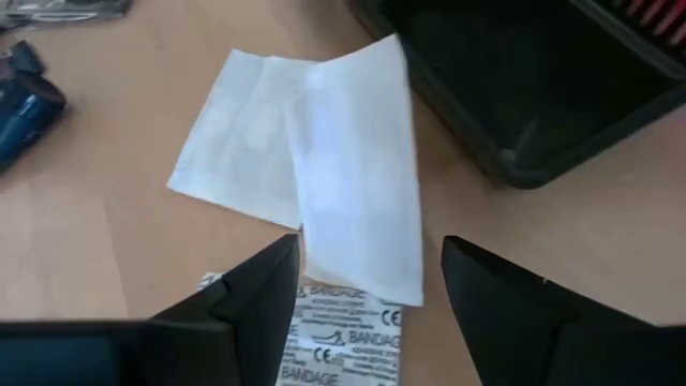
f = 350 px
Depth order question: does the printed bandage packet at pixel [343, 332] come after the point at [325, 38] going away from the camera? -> no
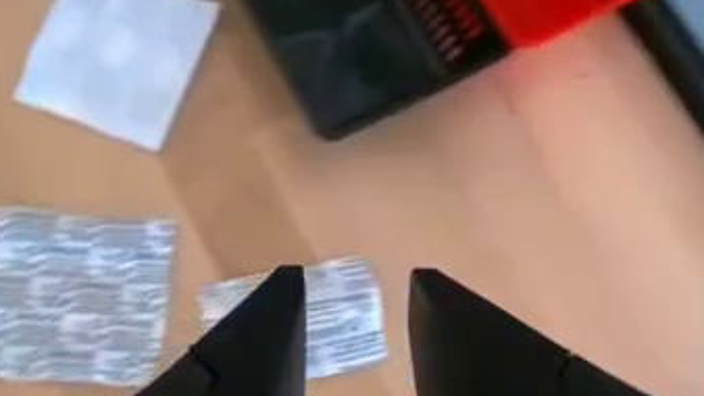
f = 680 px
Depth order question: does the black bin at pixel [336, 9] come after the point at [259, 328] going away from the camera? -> yes
